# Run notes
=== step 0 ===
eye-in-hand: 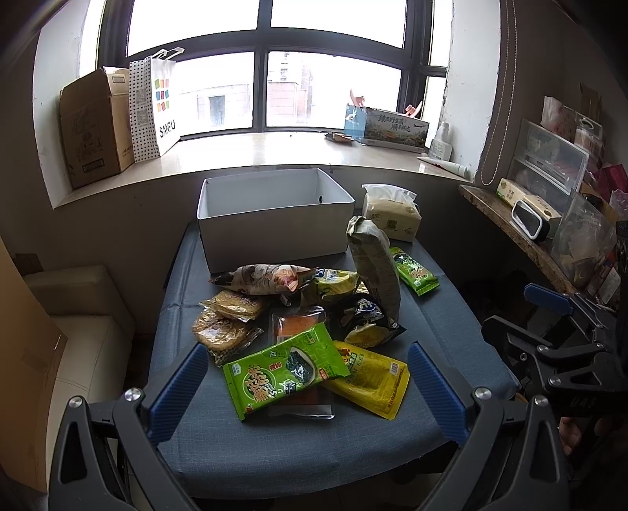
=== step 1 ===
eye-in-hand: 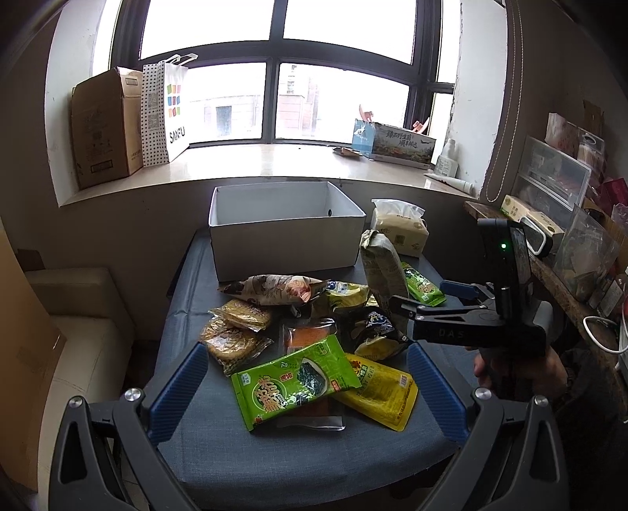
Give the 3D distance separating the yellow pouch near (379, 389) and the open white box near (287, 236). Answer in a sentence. I get 11 inches.
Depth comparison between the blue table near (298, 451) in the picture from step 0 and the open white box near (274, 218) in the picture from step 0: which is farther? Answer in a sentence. The open white box sits farther back.
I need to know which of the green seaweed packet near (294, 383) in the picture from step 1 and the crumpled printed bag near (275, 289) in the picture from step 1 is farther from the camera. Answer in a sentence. It would be the crumpled printed bag.
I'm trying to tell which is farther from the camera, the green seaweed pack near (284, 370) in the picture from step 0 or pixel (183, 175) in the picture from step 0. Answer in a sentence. Pixel (183, 175) in the picture from step 0 sits farther back.
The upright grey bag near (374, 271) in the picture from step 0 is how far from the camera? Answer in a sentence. That's 14 inches.
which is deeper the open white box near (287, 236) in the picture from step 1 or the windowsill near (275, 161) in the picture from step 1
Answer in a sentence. The windowsill is the farther one.
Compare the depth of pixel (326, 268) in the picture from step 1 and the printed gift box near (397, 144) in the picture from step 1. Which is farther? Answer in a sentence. The printed gift box near (397, 144) in the picture from step 1 is further away.
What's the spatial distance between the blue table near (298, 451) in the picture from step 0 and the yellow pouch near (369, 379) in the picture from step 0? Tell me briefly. About 5 inches apart.
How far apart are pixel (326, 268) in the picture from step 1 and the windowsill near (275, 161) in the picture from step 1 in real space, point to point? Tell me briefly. Roughly 16 inches in a straight line.
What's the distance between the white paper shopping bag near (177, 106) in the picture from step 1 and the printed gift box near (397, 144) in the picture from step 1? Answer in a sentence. The distance is about 36 inches.
